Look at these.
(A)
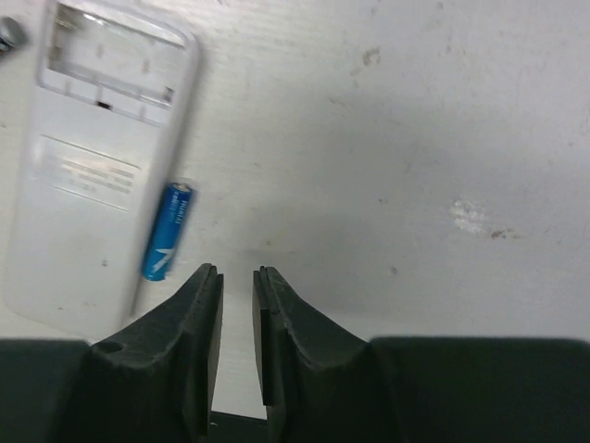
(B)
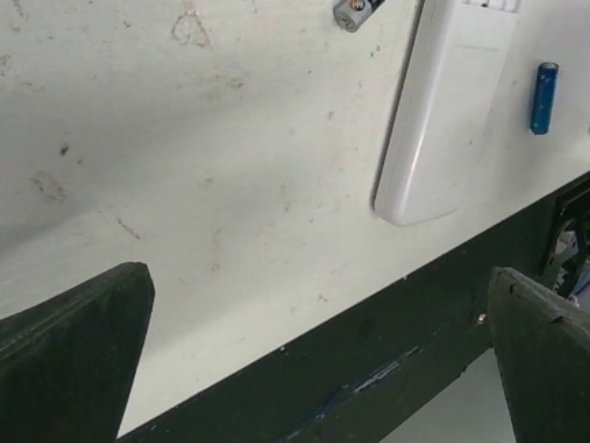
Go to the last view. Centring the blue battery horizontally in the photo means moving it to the left.
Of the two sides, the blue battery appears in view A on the left.
